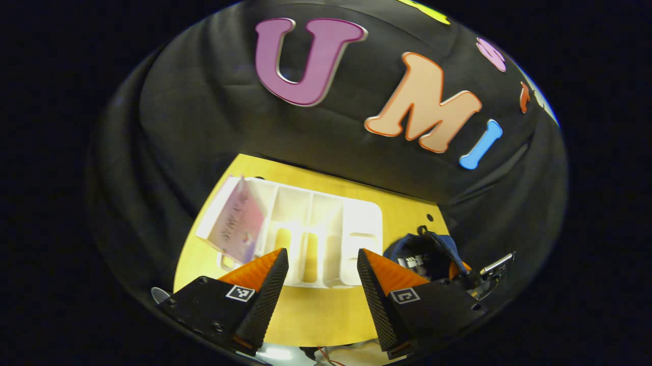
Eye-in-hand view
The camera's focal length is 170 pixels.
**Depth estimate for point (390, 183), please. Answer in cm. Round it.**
63

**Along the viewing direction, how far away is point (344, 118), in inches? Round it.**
16

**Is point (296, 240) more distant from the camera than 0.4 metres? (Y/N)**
Y

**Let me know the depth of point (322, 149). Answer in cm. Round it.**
52

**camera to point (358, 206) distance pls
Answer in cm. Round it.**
40

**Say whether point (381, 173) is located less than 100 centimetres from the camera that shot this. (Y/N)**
Y

